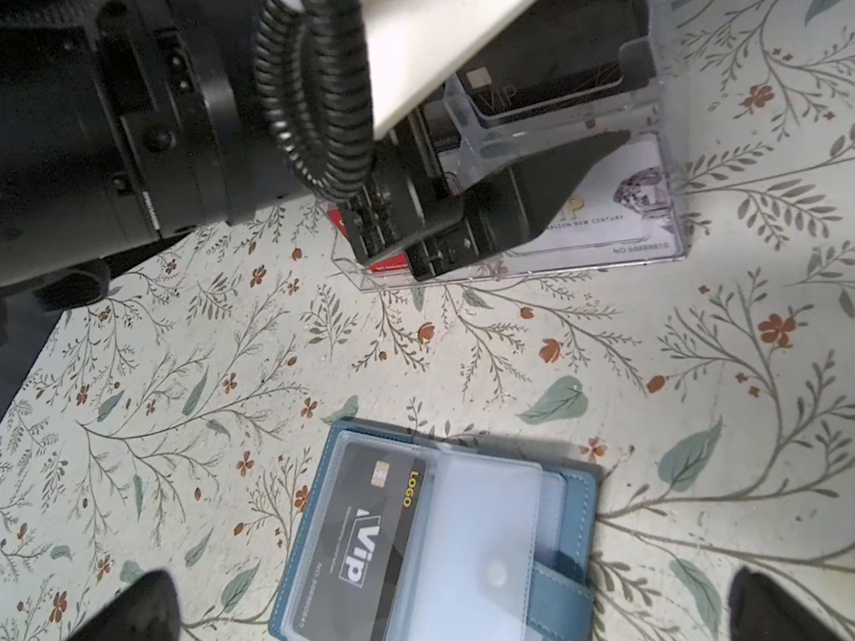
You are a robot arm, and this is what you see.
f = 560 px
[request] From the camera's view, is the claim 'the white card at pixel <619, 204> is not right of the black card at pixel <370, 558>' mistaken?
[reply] yes
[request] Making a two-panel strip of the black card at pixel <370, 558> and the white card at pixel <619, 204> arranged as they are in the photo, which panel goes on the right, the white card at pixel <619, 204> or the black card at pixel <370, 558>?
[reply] the white card
